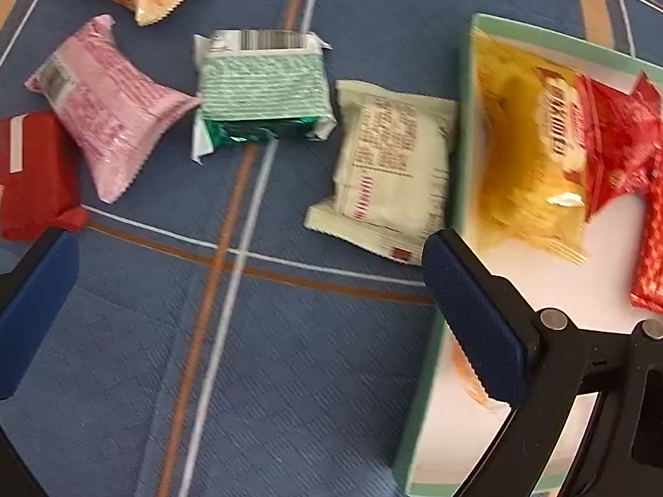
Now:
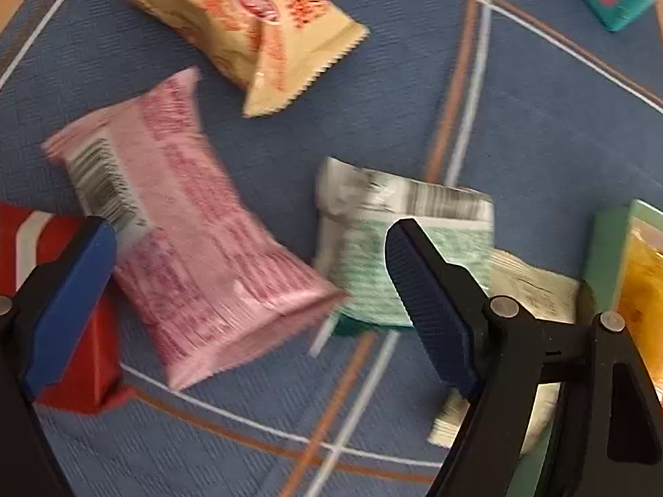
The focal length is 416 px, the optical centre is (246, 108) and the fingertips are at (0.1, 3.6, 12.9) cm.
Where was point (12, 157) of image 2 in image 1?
[12, 96]
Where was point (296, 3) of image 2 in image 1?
out of view
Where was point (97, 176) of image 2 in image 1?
[52, 74]
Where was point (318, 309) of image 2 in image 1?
[180, 109]
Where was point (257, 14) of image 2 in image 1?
out of view
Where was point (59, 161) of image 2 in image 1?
[36, 79]
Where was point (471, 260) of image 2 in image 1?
[301, 73]
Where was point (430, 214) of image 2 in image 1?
[260, 47]
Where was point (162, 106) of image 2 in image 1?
[88, 28]
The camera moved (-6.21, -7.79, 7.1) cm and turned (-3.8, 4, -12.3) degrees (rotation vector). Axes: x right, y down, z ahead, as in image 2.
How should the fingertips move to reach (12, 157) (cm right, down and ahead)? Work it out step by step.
Match in image 1: (12, 96)
Lens distortion: too large to triangulate
Depth ≈ 15.5 cm
Right of the camera ≈ -9.9 cm
Down from the camera ≈ 2.1 cm
Offset = (right, down, depth) - fingertips = (-9.9, 2.1, 15.5) - (0.1, 3.6, 12.9) = (-10.0, -1.5, 2.6) cm
Between the fingers? no
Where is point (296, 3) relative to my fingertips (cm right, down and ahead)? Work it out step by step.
Match in image 1: out of view, so can't triangulate
Depth ≈ 14.7 cm
Right of the camera = (x - centre x) * depth / focal length = (296 - 246) * 14.7 / 416 = 1.8 cm
Down from the camera = (y - centre y) * depth / focal length = (3 - 108) * 14.7 / 416 = -3.7 cm
Offset = (right, down, depth) - fingertips = (1.8, -3.7, 14.7) - (0.1, 3.6, 12.9) = (1.7, -7.3, 1.8) cm
Between the fingers? no
